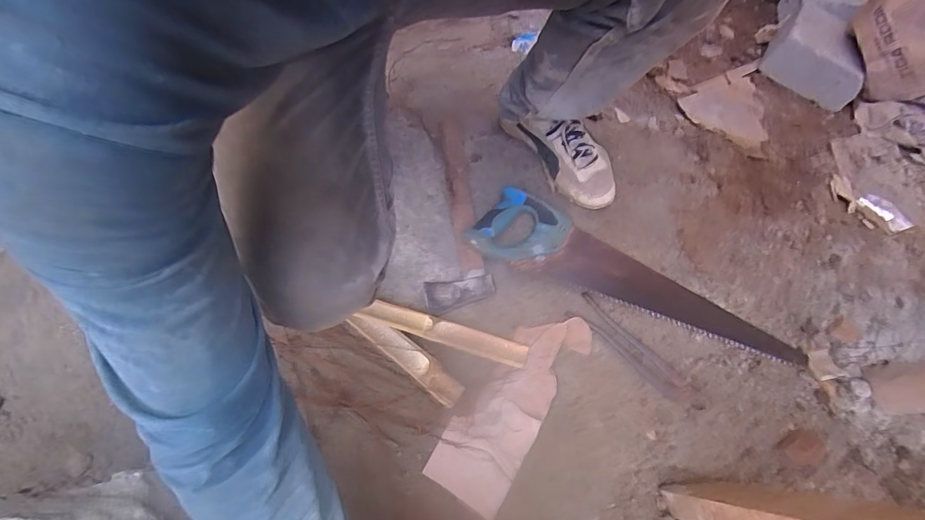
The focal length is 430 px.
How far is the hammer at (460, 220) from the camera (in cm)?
67.4
